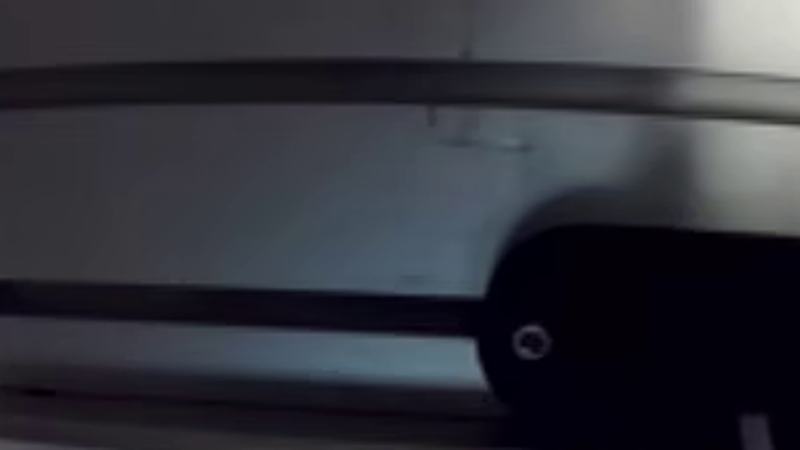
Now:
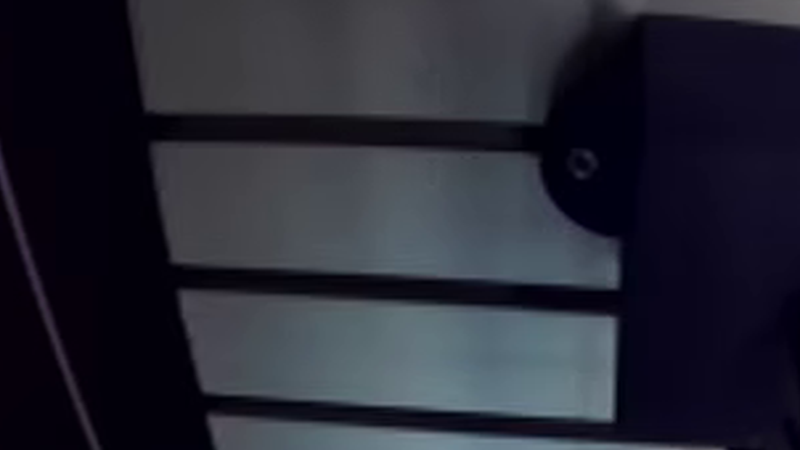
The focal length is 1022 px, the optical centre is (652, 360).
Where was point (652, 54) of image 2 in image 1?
out of view
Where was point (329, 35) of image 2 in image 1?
out of view
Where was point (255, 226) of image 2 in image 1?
out of view
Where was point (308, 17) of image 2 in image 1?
out of view
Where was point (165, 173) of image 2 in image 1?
out of view
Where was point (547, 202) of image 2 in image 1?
out of view
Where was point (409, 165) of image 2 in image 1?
out of view
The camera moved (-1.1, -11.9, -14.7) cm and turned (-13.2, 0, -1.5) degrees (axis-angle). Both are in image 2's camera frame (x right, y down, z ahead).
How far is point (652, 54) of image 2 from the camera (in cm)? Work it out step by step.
Match in image 1: out of view, so can't triangulate
Depth by eye ≈ 21.5 cm
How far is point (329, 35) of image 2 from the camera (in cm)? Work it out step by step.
Match in image 1: out of view, so can't triangulate
Depth by eye ≈ 23.7 cm
